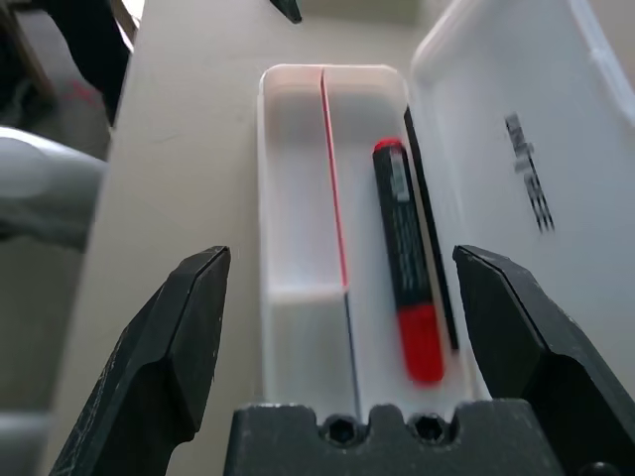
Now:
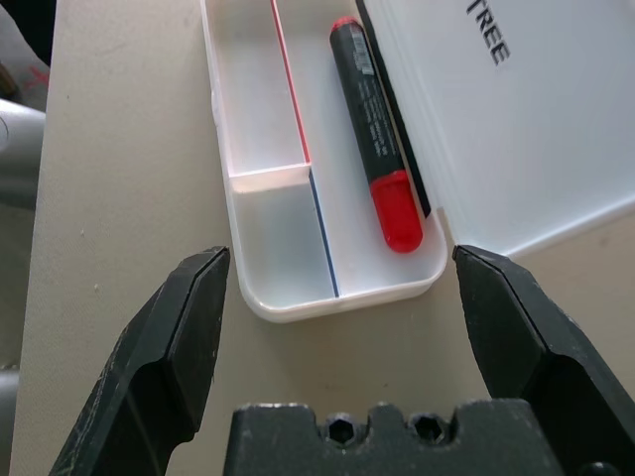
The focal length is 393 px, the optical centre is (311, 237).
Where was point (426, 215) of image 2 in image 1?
[453, 353]
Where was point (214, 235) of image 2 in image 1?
[246, 343]
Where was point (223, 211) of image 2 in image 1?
[257, 318]
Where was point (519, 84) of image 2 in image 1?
[560, 262]
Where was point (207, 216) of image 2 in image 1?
[242, 322]
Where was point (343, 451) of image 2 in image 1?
on the gripper
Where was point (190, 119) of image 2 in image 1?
[236, 218]
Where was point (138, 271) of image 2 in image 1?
hidden
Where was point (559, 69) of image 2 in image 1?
[601, 267]
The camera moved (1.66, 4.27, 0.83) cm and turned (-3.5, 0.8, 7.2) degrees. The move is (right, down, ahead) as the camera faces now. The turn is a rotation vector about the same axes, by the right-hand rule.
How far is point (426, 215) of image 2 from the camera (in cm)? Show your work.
Match in image 1: (453, 353)
Lens distortion: small
With the camera's turn undone = (453, 353) rotated by (3.5, -0.8, -7.2) degrees = (456, 309)
Shift in y = 309 - 215 = 94 px
Pixels from centre = 309 - 237 = 72 px
Depth = (focal length × move down - pixels from centre × move ahead) / shift = (393 × 4.27 - 72 × 0.83) / 94 = (1678.11 - 59.76) / 94 = 1618.35 / 94 = 17.2 cm
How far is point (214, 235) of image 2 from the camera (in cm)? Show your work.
Match in image 1: (246, 343)
Lens distortion: small
With the camera's turn undone = (246, 343) rotated by (3.5, -0.8, -7.2) degrees = (254, 325)
Shift in y = 325 - 235 = 90 px
Pixels from centre = 325 - 237 = 88 px
Depth = (focal length × move down - pixels from centre × move ahead) / shift = (393 × 4.27 - 88 × 0.83) / 90 = (1678.11 - 73.04) / 90 = 1605.07 / 90 = 17.8 cm
